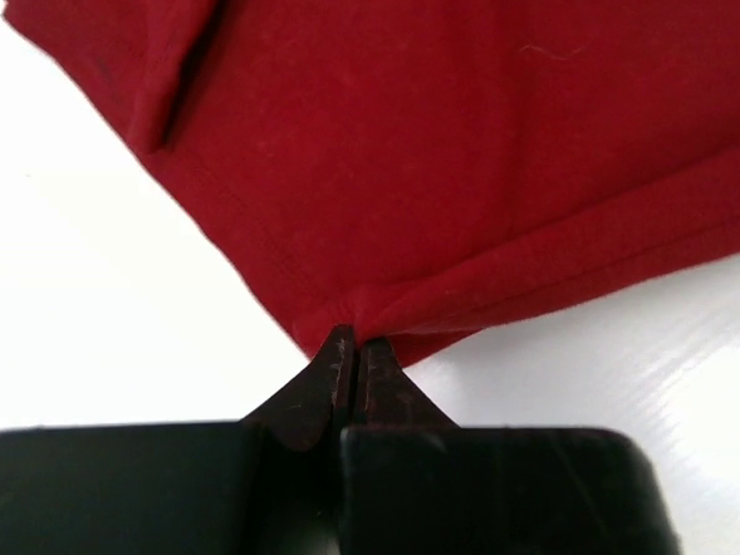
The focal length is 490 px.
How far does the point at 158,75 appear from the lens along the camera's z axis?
0.204m

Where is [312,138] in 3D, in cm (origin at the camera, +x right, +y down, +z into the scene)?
(-2.3, -5.5, 19.8)

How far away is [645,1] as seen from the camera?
14.6 centimetres

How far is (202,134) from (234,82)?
1.07 inches

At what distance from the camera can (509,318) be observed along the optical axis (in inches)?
6.19

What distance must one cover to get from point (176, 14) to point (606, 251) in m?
0.187

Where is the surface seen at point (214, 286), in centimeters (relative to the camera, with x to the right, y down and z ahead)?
(-7.1, 0.4, 22.6)

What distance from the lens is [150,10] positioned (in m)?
0.215

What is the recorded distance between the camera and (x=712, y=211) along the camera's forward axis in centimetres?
13.6

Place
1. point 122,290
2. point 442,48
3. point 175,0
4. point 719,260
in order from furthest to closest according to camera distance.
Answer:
point 122,290, point 175,0, point 442,48, point 719,260

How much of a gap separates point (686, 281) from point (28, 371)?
0.329 meters

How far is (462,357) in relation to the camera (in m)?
0.182

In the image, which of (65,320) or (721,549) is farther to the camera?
(65,320)

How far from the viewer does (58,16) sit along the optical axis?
240mm

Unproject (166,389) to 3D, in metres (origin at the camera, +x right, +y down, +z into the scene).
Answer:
(-0.100, 0.055, 0.243)

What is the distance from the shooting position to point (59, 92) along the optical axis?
0.257 m

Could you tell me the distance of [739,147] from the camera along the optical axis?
13.7 centimetres

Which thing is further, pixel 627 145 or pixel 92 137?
pixel 92 137

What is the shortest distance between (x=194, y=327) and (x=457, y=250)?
5.21 inches

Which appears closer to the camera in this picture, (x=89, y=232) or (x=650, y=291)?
(x=650, y=291)

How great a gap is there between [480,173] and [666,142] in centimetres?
5.7

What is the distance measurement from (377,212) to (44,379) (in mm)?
223

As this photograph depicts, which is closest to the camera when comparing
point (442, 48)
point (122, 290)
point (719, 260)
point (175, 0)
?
point (719, 260)
